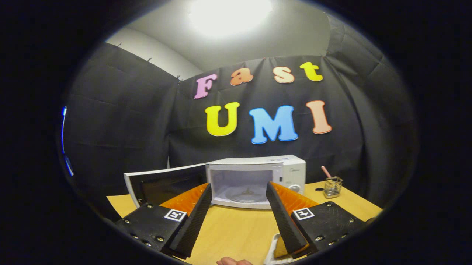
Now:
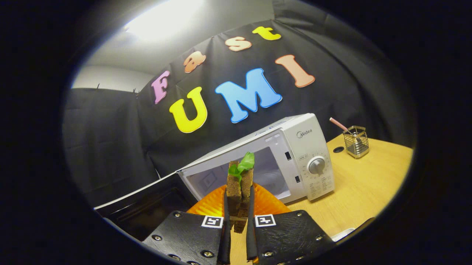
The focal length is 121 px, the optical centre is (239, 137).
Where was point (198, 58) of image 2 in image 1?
[245, 76]
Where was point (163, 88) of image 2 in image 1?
[206, 89]
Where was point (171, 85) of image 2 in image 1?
[214, 89]
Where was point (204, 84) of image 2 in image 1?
[242, 102]
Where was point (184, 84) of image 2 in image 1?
[225, 94]
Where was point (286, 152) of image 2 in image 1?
[280, 177]
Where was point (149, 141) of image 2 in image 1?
[176, 126]
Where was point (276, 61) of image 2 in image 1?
[307, 104]
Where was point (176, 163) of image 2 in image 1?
[190, 153]
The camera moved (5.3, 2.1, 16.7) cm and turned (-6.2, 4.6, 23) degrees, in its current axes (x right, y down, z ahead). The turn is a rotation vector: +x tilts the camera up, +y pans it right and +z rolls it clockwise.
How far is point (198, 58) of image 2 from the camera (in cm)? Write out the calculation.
Same point in image 1: (245, 76)
Lens distortion: too large to triangulate
Depth ~ 73.2 cm
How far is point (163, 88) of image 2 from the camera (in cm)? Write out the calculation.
Same point in image 1: (206, 89)
Lens distortion: too large to triangulate
Depth ~ 83.4 cm
